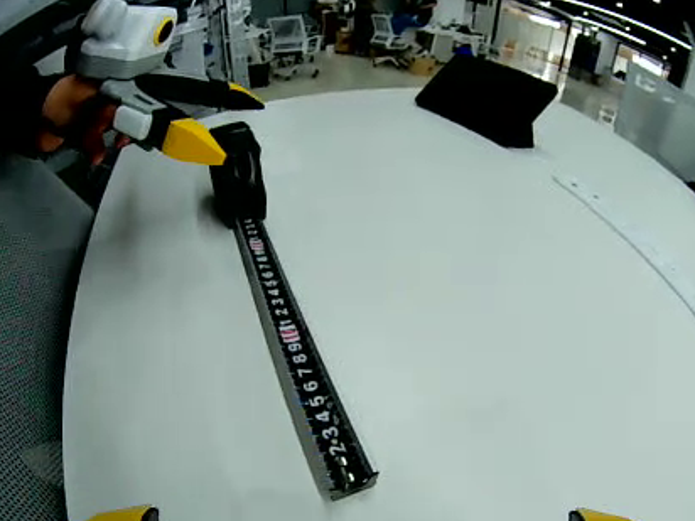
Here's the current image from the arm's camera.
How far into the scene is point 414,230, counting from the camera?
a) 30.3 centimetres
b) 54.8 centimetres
a) 30.3 centimetres
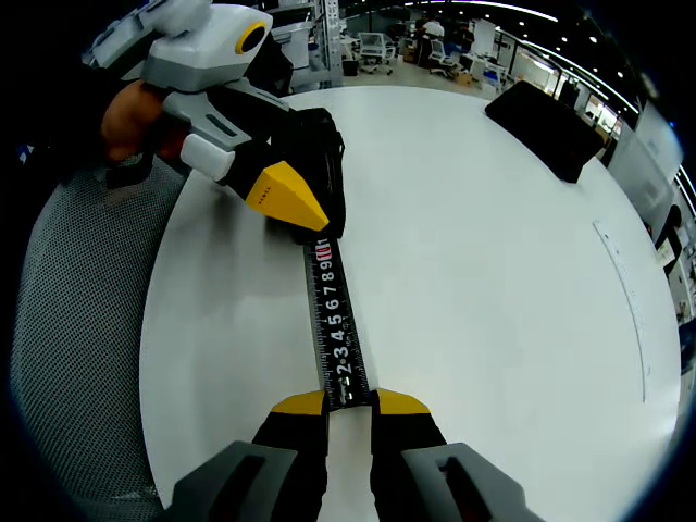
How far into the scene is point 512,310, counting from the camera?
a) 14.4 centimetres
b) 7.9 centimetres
a) 14.4 centimetres
